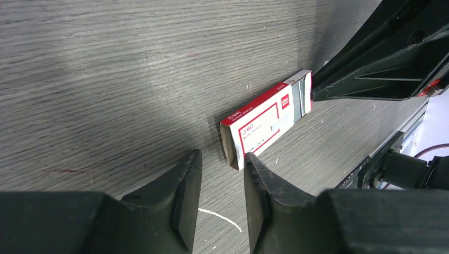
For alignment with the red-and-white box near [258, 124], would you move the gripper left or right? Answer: right
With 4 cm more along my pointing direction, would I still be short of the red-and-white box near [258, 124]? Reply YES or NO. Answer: NO.
